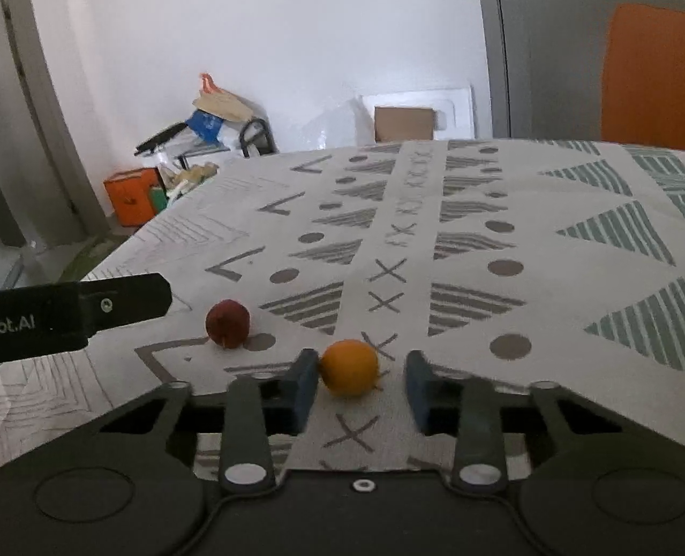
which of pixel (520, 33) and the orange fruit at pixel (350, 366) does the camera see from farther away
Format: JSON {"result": "pixel (520, 33)"}
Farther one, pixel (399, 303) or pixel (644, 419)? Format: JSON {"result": "pixel (399, 303)"}
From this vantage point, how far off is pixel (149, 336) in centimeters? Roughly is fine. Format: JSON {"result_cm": 23}
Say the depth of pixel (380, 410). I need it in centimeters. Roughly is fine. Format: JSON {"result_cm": 16}
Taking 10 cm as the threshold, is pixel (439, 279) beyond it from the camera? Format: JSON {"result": true}
